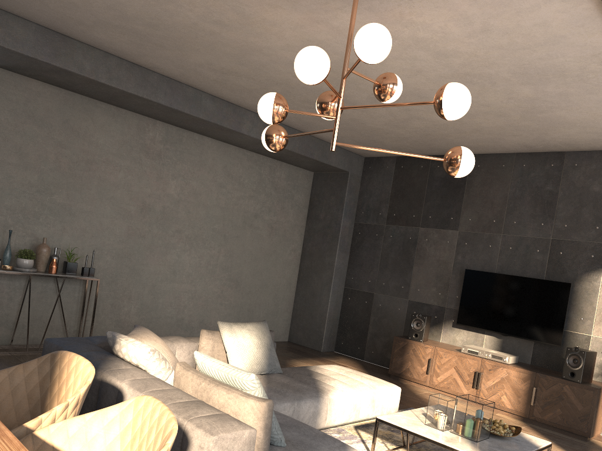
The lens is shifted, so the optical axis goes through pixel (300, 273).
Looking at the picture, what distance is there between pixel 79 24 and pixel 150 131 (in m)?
1.84

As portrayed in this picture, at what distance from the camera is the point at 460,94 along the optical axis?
2.63 metres

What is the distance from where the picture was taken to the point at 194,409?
8.07ft

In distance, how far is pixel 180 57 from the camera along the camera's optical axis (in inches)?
191

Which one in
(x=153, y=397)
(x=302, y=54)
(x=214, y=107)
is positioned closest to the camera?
(x=153, y=397)

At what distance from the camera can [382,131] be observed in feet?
20.8

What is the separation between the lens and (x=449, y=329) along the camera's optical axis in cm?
680

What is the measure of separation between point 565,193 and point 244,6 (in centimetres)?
425

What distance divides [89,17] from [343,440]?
3.97 metres

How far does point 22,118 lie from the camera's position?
5.23 metres

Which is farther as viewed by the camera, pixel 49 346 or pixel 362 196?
pixel 362 196

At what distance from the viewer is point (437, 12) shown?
3.30 metres

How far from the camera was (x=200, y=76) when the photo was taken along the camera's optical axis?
17.4 ft

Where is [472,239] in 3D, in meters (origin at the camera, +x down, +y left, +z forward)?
(-0.43, -2.21, 6.69)

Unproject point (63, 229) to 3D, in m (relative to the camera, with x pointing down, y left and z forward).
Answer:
(-0.47, 2.59, 5.66)

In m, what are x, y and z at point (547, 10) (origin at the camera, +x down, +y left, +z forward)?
(-1.56, -1.46, 3.09)

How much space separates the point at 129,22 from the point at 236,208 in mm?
3324

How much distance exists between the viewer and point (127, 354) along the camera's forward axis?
3115 millimetres

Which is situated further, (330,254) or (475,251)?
(330,254)

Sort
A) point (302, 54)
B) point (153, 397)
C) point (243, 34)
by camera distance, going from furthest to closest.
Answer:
1. point (243, 34)
2. point (302, 54)
3. point (153, 397)

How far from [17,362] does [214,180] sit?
10.9 feet

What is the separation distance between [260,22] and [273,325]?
506 cm

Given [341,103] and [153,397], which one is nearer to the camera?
[153,397]
